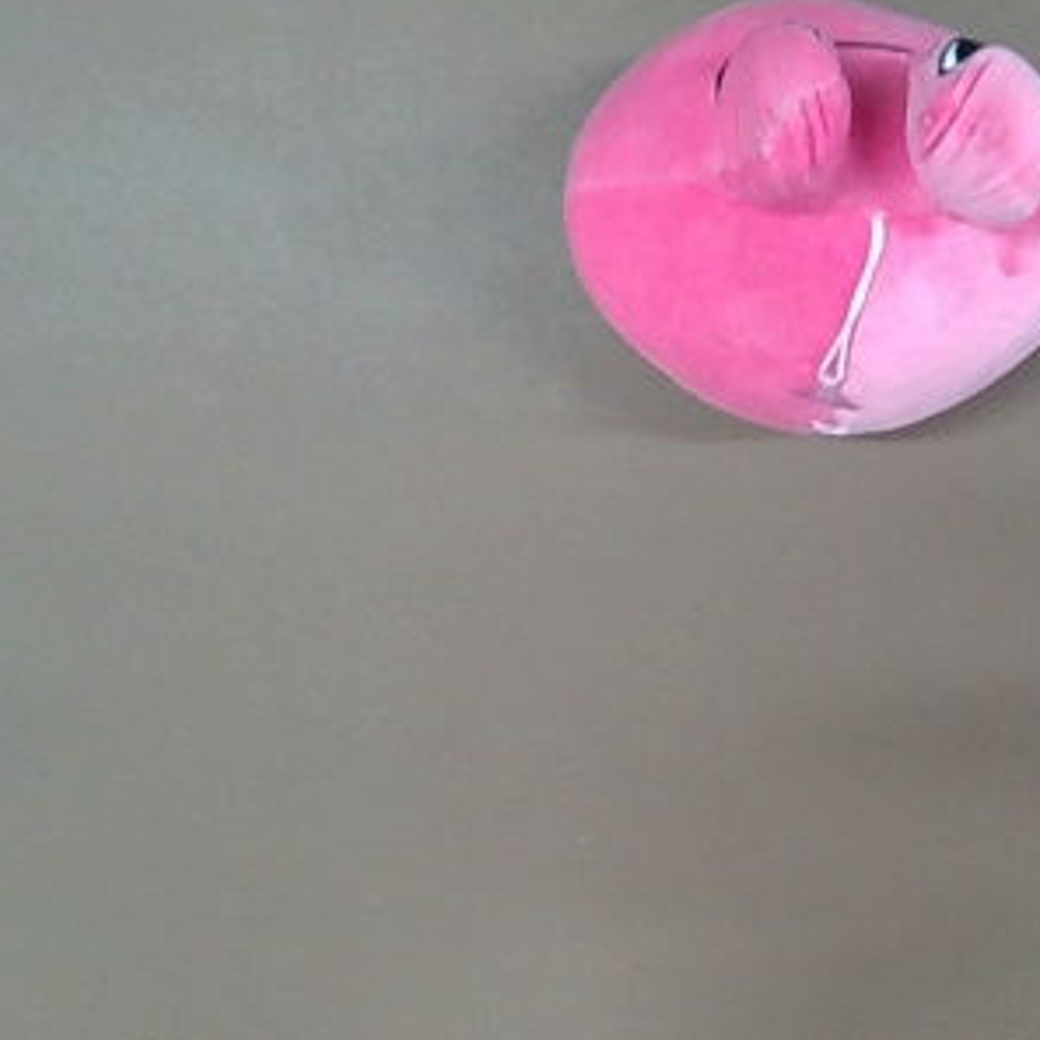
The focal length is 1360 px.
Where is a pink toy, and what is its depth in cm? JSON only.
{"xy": [824, 194], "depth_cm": 42.1}
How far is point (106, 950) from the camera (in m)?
0.643
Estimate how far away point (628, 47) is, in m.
0.553
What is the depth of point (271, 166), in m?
0.565
